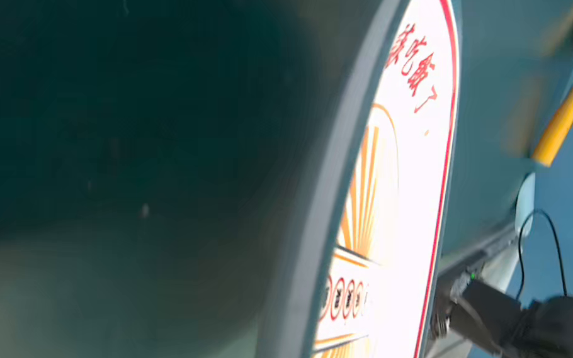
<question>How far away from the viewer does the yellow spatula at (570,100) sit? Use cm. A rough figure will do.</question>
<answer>56 centimeters</answer>
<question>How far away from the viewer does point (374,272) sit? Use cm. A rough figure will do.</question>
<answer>20 centimeters</answer>
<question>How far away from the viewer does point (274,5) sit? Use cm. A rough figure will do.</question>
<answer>15 centimeters</answer>
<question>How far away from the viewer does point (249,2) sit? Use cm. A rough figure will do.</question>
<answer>14 centimeters</answer>
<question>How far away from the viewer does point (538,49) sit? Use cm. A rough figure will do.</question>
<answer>44 centimeters</answer>
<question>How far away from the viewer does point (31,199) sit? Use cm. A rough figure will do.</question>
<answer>11 centimeters</answer>
